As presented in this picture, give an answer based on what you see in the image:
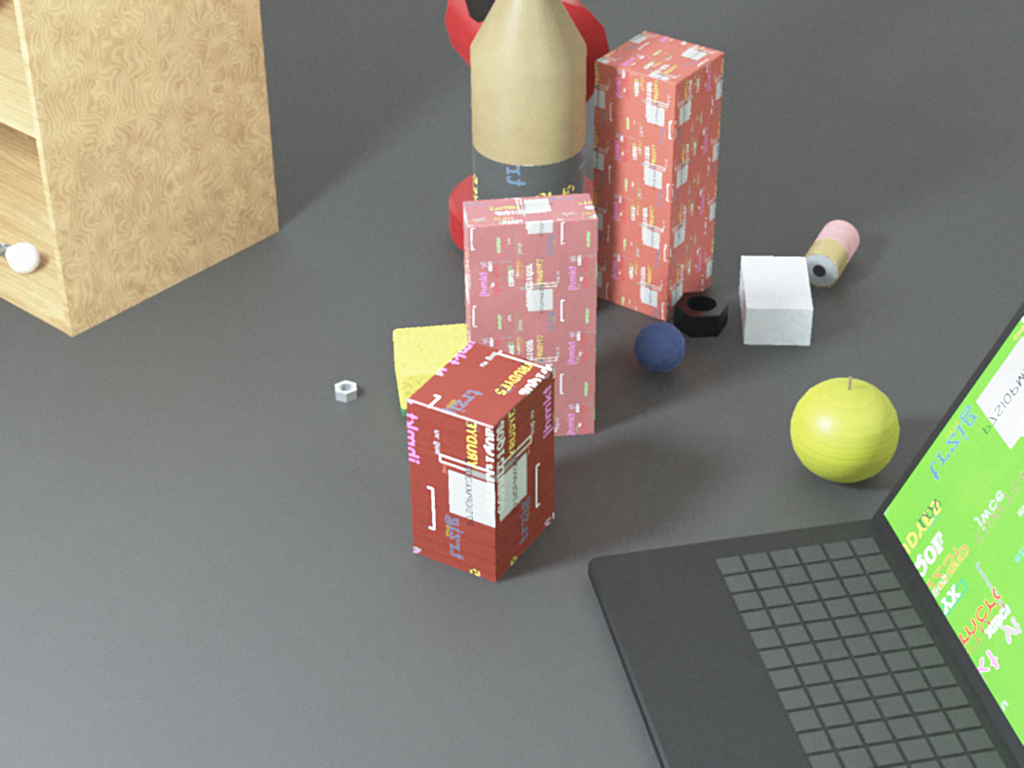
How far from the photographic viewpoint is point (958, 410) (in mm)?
1304

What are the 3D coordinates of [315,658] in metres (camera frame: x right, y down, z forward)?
(-0.126, 0.177, 1.255)

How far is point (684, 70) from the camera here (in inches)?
58.72

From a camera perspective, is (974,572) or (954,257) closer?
(974,572)

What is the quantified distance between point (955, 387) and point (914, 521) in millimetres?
228

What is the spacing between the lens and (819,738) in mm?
1172

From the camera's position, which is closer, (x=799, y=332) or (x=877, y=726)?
(x=877, y=726)

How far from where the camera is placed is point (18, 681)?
48.80 inches

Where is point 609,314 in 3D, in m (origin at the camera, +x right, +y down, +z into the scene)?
(0.080, -0.057, 1.600)

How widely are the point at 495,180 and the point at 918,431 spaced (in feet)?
1.223

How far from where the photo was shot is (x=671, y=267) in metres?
1.566

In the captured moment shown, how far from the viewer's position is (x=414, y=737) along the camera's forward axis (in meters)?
1.195

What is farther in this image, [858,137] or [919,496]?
[858,137]

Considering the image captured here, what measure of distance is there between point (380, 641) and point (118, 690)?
169 millimetres

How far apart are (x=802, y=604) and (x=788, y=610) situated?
0.040 ft

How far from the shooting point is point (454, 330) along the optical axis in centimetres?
150.7

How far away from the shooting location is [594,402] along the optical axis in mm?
1443
